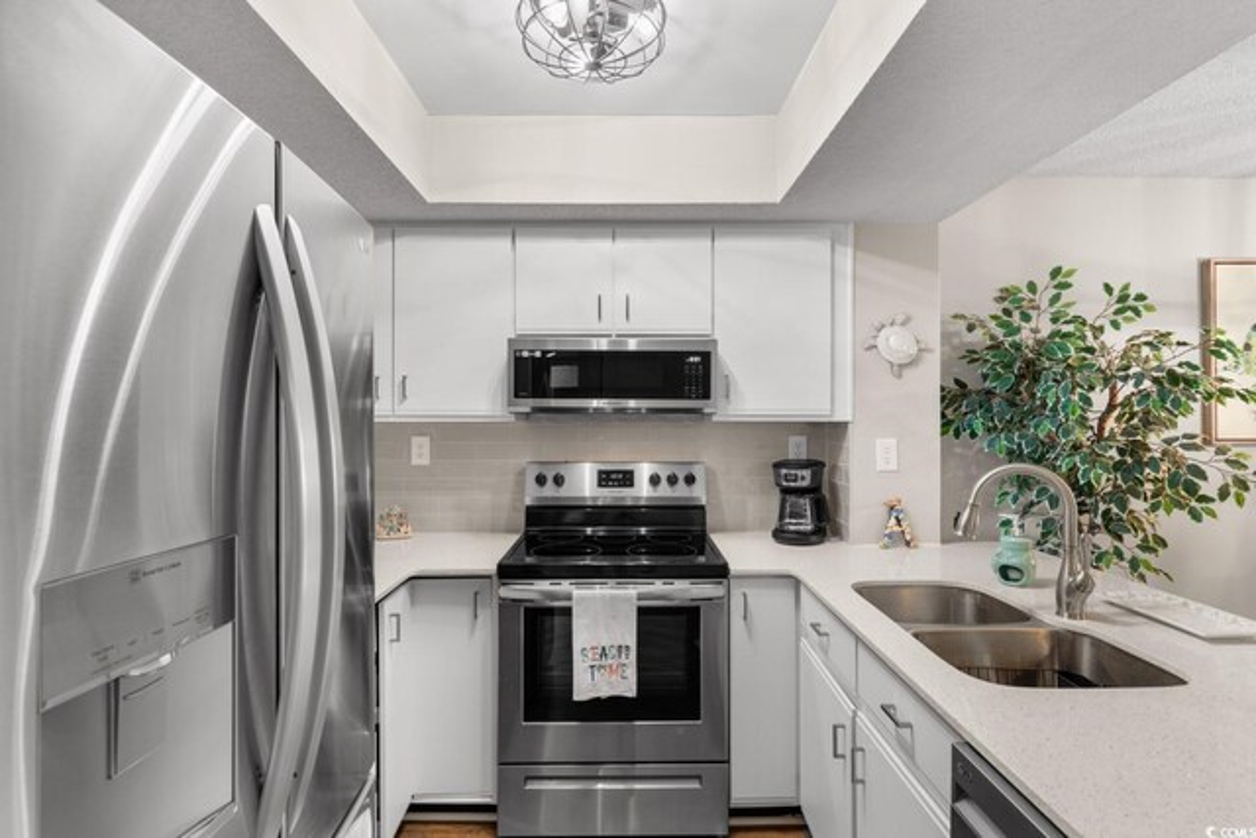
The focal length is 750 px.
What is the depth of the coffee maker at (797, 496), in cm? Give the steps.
Edges: (800, 458), (801, 545)
True size: about 33.3 cm
Apparent size = sqrt((801 - 800)^2 + (545 - 458)^2) = 87 px
Distance = focal length * true size / apparent size = 750 * 33.3 / 87 = 287.1 cm
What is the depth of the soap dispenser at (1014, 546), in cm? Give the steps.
Edges: (1014, 514), (1014, 586)
True size: about 20.8 cm
Apparent size = 586 - 514 = 72 px
Distance = focal length * true size / apparent size = 750 * 20.8 / 72 = 216.7 cm
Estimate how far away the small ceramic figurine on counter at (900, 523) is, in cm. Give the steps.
Edges: (897, 498), (897, 546)
True size: about 18.1 cm
Apparent size = 546 - 498 = 48 px
Distance = focal length * true size / apparent size = 750 * 18.1 / 48 = 282.8 cm
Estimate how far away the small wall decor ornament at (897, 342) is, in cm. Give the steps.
Edges: (877, 322), (916, 364)
True size: about 21.4 cm
Apparent size = sqrt((916 - 877)^2 + (364 - 322)^2) = 57 px
Distance = focal length * true size / apparent size = 750 * 21.4 / 57 = 281.6 cm
